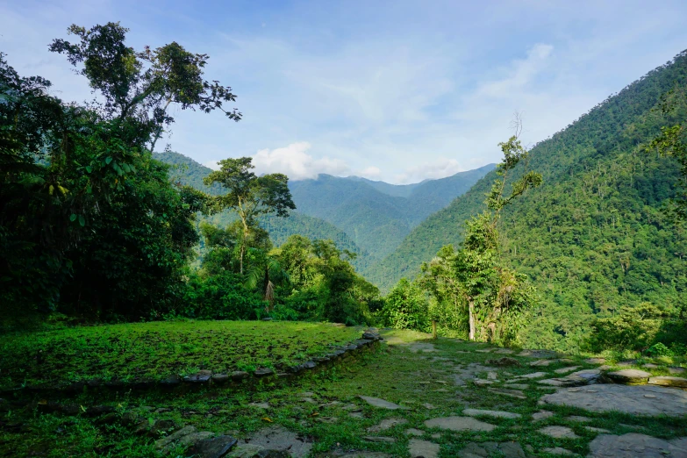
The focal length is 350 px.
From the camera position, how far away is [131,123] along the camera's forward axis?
562 inches

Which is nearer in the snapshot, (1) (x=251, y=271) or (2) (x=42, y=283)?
(2) (x=42, y=283)

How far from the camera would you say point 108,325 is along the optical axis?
7488 mm

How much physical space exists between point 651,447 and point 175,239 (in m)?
13.8

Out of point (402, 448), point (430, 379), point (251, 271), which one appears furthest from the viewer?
point (251, 271)

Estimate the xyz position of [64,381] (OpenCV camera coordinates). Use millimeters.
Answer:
(-2876, 1569, 3633)

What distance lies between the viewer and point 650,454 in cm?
252

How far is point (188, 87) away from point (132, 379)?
14755mm

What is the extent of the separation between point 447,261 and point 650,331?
7807 mm

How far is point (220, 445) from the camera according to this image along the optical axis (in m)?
2.43

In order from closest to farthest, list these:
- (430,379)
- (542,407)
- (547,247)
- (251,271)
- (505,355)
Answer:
(542,407), (430,379), (505,355), (251,271), (547,247)

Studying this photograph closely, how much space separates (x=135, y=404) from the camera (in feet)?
11.3

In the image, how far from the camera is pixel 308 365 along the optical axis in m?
5.14

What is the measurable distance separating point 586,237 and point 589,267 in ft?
29.4

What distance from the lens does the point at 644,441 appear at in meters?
2.74

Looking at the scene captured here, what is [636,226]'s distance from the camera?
6338cm

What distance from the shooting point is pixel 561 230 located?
229 feet

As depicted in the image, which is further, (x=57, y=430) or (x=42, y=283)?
(x=42, y=283)

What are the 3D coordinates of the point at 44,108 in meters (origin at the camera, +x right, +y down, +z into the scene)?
(-4.23, -1.70, 4.98)

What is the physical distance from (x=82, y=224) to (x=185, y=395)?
224 cm

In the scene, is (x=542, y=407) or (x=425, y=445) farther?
(x=542, y=407)

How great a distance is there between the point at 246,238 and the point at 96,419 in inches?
1006

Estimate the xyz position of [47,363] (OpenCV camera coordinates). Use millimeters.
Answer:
(-3494, 1591, 4164)
